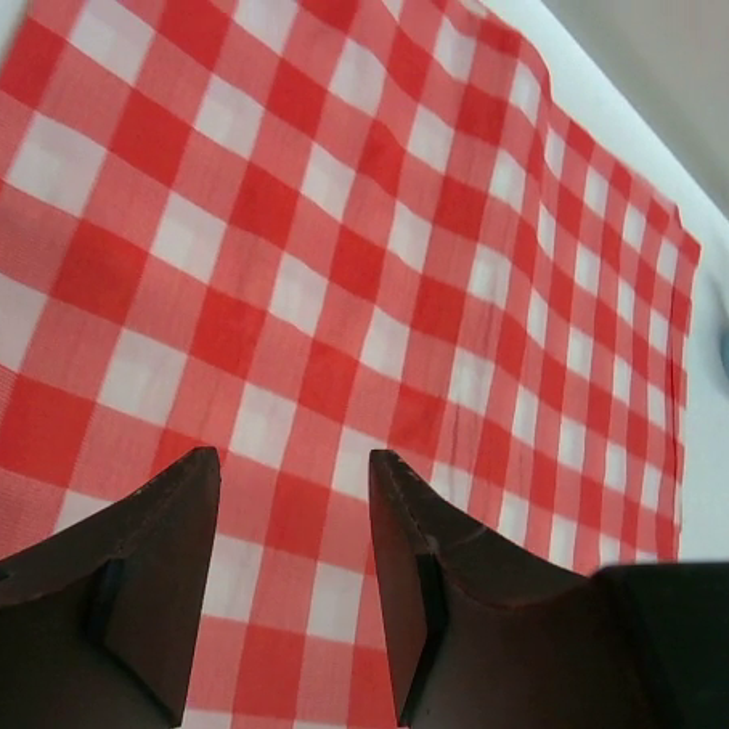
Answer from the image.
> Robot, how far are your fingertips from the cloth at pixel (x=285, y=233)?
170 mm from the fingertips.
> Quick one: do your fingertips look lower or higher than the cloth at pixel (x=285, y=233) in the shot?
The fingertips are lower in the shot.
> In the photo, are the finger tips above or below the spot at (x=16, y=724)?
In the photo, the finger tips are above the spot at (x=16, y=724).
